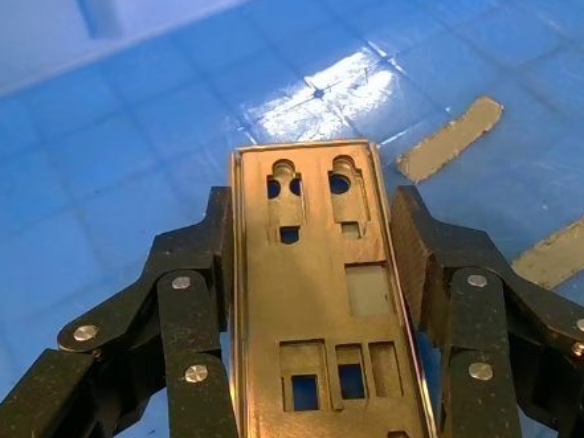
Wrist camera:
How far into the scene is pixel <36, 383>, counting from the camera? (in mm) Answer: 92 mm
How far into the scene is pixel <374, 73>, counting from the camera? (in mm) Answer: 216 mm
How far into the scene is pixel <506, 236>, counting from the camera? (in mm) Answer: 173 mm
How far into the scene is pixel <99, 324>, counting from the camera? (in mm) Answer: 107 mm
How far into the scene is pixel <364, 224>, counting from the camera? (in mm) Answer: 166 mm
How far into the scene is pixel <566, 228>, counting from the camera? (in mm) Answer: 174 mm
